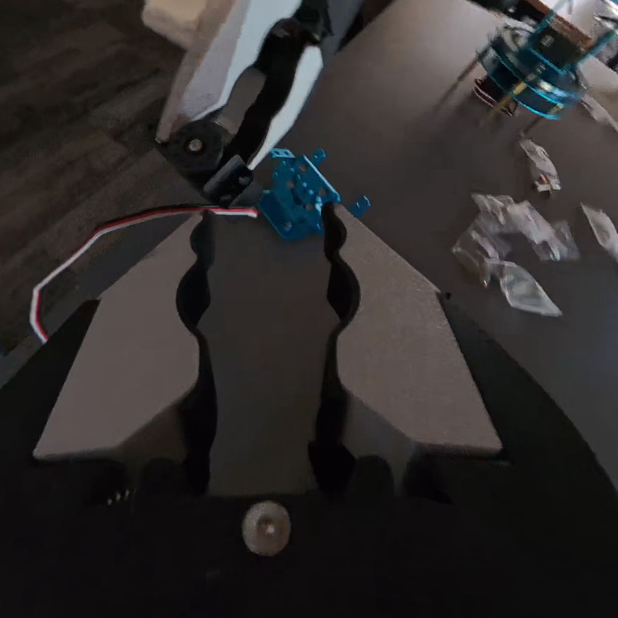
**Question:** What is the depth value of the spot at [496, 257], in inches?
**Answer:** around 14.2in

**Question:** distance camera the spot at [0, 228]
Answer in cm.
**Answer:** around 111.3cm

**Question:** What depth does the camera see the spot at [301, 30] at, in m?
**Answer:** around 0.189m

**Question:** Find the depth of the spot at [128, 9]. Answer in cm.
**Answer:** around 170.2cm

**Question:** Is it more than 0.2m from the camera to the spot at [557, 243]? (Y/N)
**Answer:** Y

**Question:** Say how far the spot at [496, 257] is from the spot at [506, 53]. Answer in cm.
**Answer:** around 22.8cm

